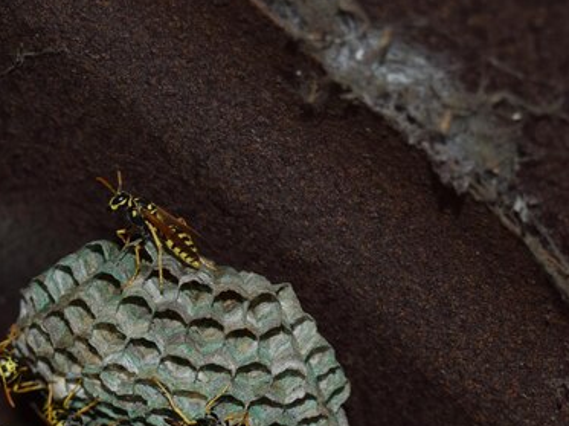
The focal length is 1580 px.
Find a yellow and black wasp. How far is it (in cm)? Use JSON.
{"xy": [153, 229], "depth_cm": 21.2}
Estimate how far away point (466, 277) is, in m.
0.213
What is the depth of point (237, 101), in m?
0.208
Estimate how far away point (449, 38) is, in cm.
25.4
